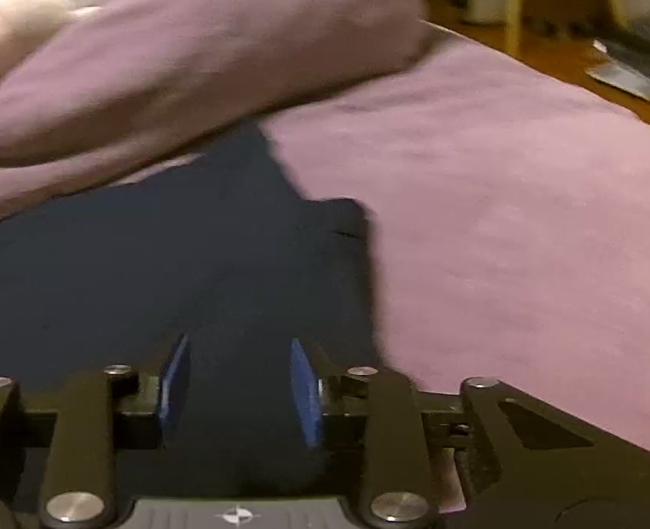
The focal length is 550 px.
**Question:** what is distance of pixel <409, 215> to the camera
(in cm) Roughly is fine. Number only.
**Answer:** 37

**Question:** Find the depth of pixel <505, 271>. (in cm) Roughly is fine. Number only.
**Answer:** 31

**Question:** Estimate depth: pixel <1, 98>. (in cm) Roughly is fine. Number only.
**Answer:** 52

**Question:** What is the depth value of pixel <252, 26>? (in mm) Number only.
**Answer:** 492

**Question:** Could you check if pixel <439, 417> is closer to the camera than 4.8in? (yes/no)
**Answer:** yes

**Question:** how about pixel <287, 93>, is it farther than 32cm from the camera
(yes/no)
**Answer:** yes

